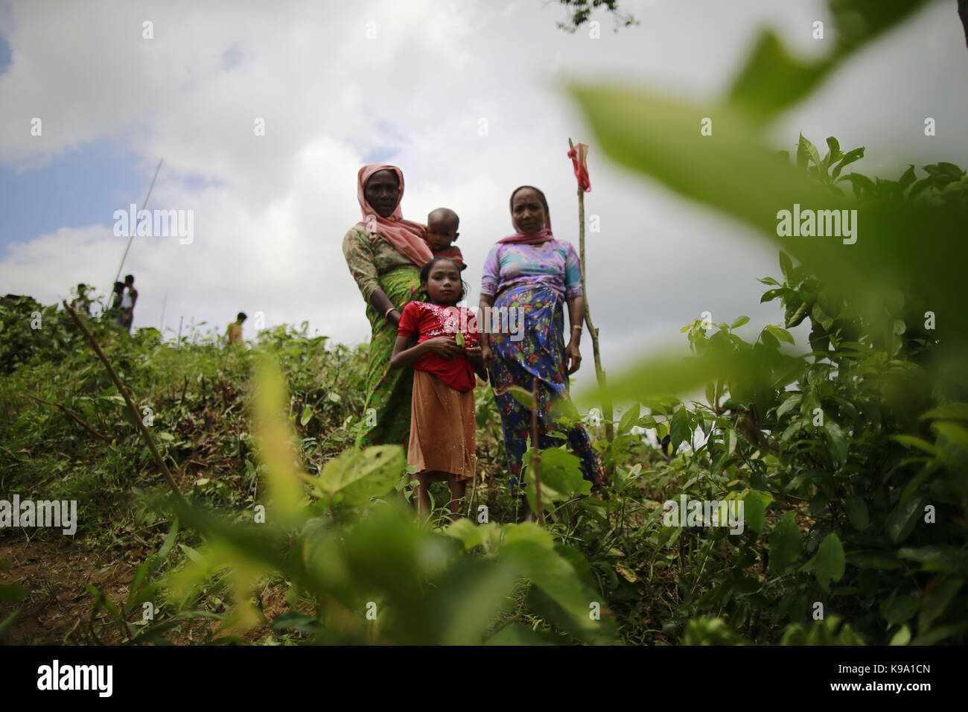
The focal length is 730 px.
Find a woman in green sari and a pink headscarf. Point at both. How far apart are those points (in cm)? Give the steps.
Woman in green sari: pixel (386, 296), depth ≈ 370.1 cm
Pink headscarf: pixel (396, 222), depth ≈ 389.9 cm
Gap in the image plane ≈ 40.9 cm
Depth gap = 389.9 - 370.1 = 19.8 cm
Straight-line distance = sqrt(gap in the image plane^2 + depth gap^2) = sqrt(40.9^2 + 19.8^2) = 45.4 cm
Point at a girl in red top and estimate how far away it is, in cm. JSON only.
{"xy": [441, 382], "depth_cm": 339.0}
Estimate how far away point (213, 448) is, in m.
4.391
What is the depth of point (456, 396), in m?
3.408
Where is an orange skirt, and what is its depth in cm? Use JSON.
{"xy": [441, 429], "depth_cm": 337.0}
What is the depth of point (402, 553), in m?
0.916
